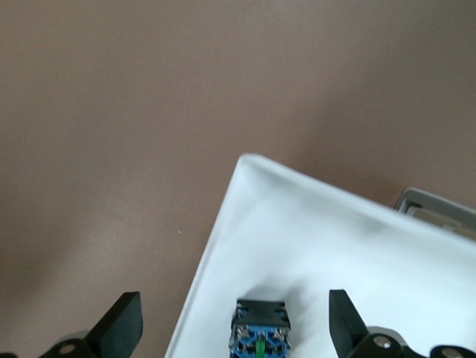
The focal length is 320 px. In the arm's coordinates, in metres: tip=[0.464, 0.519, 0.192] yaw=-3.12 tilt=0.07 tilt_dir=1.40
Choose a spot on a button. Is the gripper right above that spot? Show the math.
Button: at (259, 338)
Where the gripper would land: (239, 256)
Gap right in the picture: about 0.012 m
Gap up in the picture: about -0.039 m
Picture right, in the arm's axes = (cos(yaw), sin(yaw)) = (cos(-3.12), sin(-3.12)) = (-1.000, -0.022)
Picture up, in the arm's axes = (-sin(yaw), cos(yaw)) = (0.022, -1.000)
Move = gap right * picture right + gap up * picture up = 0.012 * (-1.000, -0.022) + (-0.039) * (0.022, -1.000) = (-0.013, 0.039) m
Target = tip + move = (0.464, 0.519) + (-0.013, 0.039) = (0.451, 0.558) m
Length of the move = sqrt((-0.013)^2 + 0.039^2) = 0.041 m
Lined up (within 0.02 m)? 0.041 >= 0.02, so no
